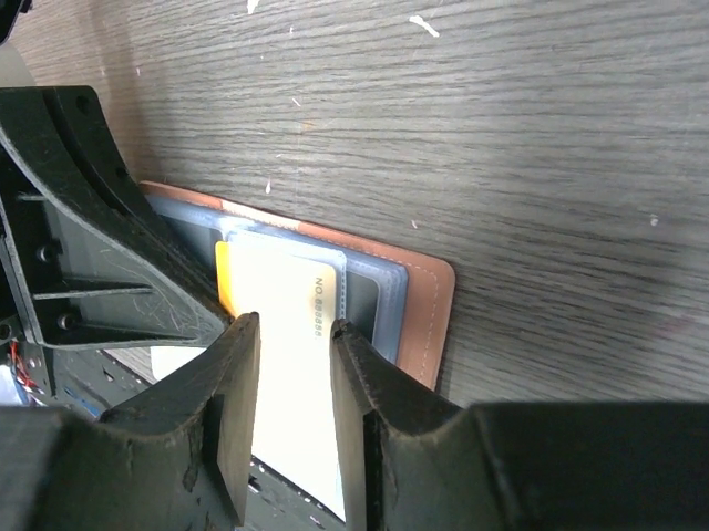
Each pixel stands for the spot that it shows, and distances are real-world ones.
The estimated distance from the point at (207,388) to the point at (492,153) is 8.6 centimetres.
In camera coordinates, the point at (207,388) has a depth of 8.5 centimetres.
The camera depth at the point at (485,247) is 12.8 centimetres.
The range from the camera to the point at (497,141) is 12.0 centimetres.
